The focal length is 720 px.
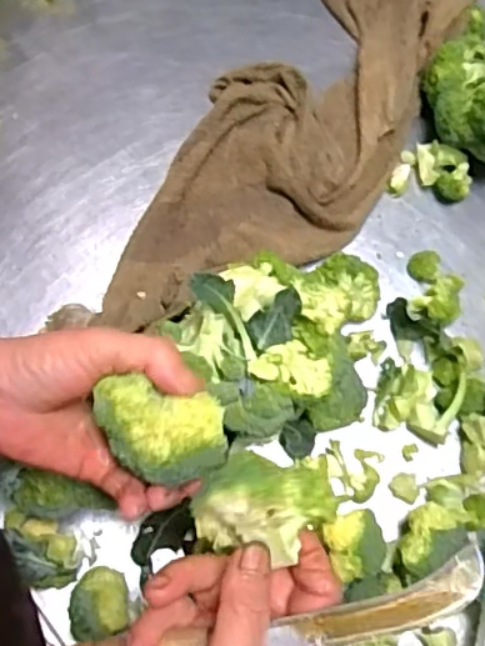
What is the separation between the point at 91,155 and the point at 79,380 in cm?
29.6

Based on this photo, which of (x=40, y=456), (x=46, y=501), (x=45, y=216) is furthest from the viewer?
(x=45, y=216)

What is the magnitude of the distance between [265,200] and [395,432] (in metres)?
0.198

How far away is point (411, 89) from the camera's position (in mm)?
579

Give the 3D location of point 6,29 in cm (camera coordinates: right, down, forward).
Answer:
(-20.6, -25.6, 59.9)

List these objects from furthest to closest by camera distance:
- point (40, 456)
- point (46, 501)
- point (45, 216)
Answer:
point (45, 216) > point (46, 501) > point (40, 456)

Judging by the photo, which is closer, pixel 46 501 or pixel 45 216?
pixel 46 501

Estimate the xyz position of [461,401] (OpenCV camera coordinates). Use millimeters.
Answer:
(148, 52, 518)

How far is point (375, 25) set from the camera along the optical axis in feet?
2.016

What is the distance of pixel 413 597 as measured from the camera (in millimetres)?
324

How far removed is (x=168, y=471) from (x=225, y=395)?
0.113 meters

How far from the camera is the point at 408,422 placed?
1.718 ft

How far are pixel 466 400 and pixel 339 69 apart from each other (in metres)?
0.288

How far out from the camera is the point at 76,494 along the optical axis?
434mm

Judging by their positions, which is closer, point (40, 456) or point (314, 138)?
point (40, 456)

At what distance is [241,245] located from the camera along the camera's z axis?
55.1 centimetres

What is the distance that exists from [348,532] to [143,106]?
368 mm

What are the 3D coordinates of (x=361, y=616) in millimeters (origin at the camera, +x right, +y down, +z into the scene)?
(49, 124, 325)

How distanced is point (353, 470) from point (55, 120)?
0.362 meters

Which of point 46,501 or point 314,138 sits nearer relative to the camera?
point 46,501

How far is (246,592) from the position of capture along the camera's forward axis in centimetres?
31.8

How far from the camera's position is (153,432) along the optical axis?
1.089 feet

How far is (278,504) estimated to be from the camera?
1.020ft
